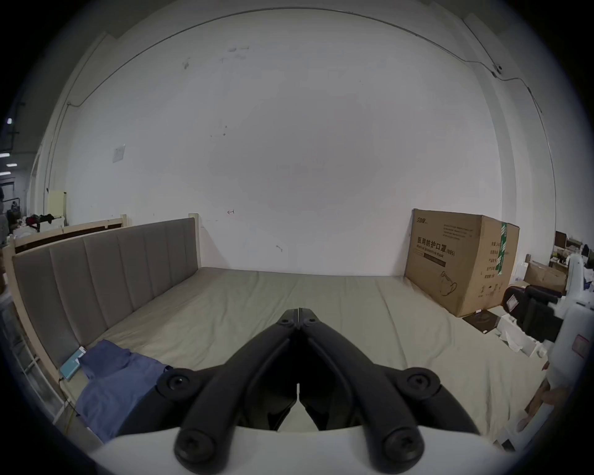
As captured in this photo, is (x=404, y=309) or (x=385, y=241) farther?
(x=385, y=241)

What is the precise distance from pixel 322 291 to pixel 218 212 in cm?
83.0

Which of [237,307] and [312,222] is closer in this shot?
[237,307]

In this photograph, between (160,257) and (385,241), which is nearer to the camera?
(160,257)

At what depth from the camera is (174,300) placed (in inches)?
26.30

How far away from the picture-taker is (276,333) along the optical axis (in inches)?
3.24

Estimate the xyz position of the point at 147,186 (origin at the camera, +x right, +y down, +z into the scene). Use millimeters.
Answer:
(-1240, -428, 1071)

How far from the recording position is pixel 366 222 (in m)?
1.102

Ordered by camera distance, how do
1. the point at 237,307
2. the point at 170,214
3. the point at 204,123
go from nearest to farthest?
the point at 237,307 → the point at 204,123 → the point at 170,214

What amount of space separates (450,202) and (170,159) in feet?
7.331

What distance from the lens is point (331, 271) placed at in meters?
1.165

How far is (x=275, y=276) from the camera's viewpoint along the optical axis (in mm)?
1070

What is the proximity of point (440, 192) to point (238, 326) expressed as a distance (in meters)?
1.555

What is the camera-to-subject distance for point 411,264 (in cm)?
107.7

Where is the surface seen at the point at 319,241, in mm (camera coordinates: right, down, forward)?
(144, 21, 1131)

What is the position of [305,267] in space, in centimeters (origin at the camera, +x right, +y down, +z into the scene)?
(5.3, 19.5, 116.3)

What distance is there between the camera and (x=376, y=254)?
113.9cm

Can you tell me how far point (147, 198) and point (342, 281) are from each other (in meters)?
1.633

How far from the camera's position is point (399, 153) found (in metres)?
1.002

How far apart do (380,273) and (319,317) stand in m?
0.718

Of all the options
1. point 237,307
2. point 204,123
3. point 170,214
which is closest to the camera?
point 237,307

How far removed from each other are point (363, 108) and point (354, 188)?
0.602 m

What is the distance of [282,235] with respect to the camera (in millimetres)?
1129
